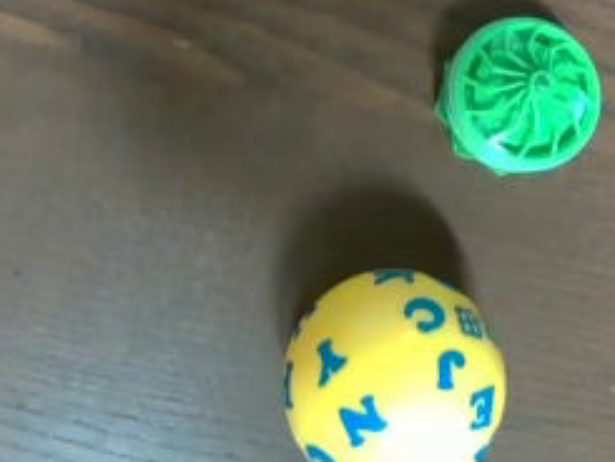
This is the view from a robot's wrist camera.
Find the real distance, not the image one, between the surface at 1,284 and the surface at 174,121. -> 8.1 centimetres
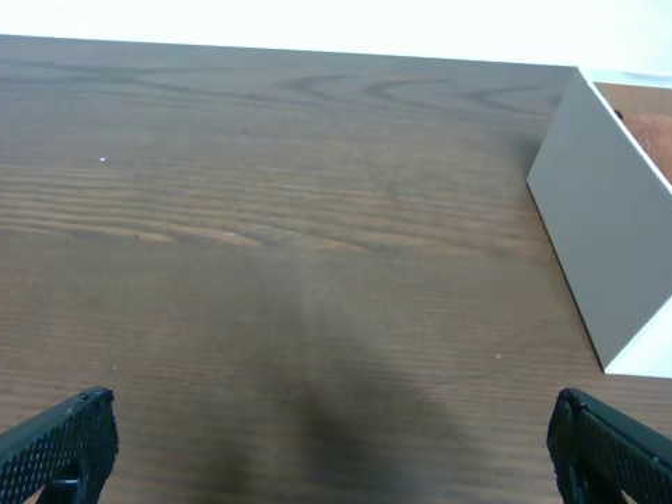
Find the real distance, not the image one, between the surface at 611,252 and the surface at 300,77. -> 37.5 centimetres
